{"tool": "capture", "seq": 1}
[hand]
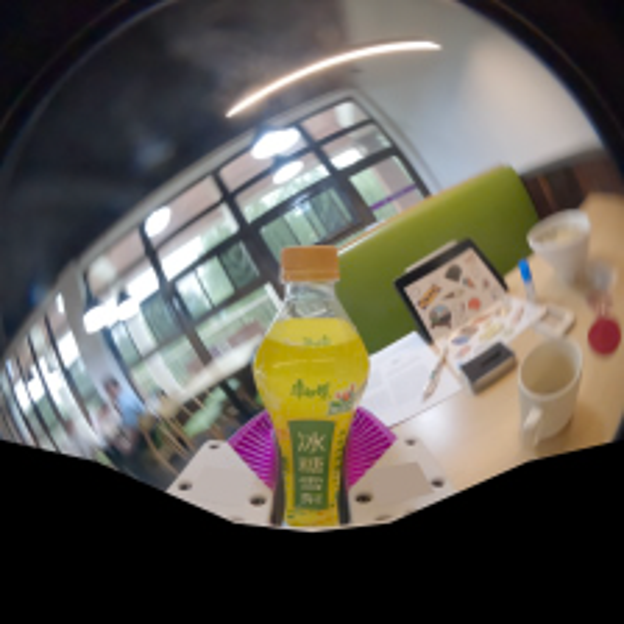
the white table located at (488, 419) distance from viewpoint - 21.7 cm
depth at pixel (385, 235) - 104.9 cm
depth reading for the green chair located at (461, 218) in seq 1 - 95.2 cm
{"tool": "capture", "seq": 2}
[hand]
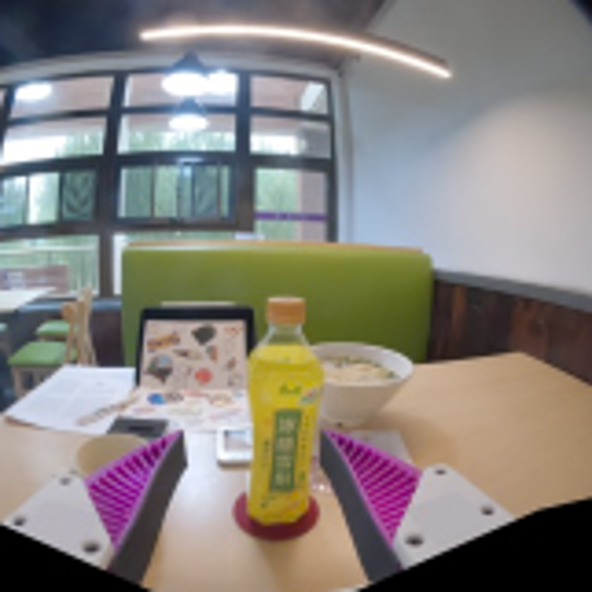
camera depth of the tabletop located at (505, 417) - 47.7 cm
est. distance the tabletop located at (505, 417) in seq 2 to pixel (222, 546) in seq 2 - 53.3 cm
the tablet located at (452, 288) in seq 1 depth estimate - 51.2 cm
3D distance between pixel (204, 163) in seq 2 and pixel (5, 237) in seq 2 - 220.7 cm
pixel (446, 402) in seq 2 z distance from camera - 56.5 cm
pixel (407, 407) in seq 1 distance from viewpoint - 35.3 cm
